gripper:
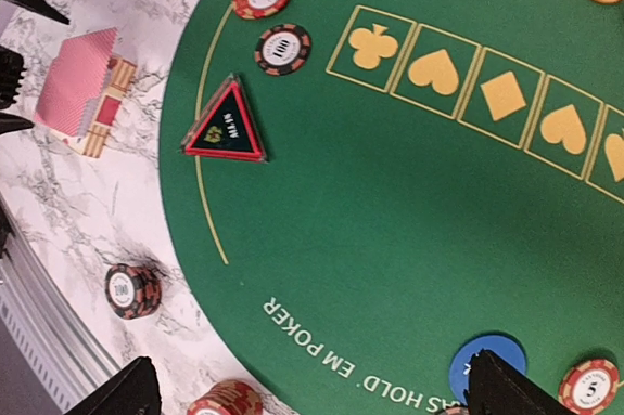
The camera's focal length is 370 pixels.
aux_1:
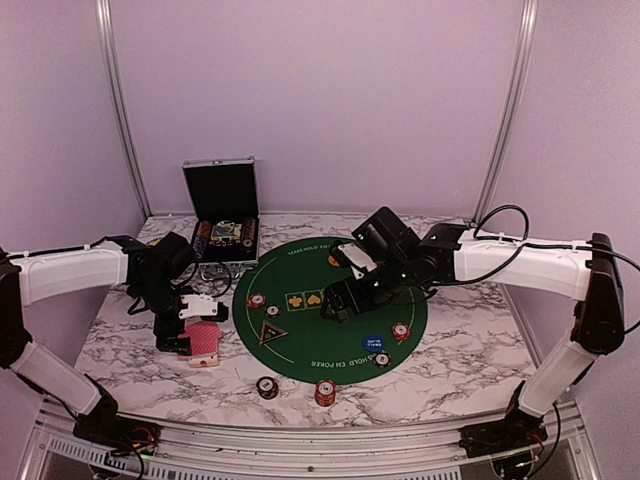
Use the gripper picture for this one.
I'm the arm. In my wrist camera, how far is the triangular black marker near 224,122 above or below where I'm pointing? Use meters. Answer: 0.021 meters up
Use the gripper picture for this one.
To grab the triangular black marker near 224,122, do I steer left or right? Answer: Left
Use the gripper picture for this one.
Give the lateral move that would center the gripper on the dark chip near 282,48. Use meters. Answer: 0.020 meters to the left
